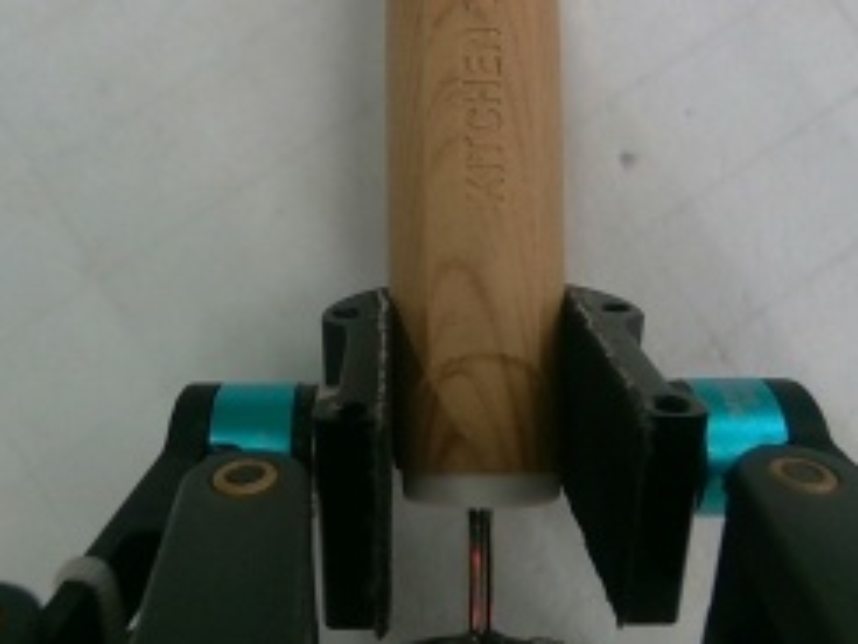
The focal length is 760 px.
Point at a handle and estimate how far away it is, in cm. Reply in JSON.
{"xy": [471, 22], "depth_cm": 8.8}
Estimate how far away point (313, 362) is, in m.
0.114
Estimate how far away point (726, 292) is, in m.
0.115
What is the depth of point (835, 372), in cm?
11.4
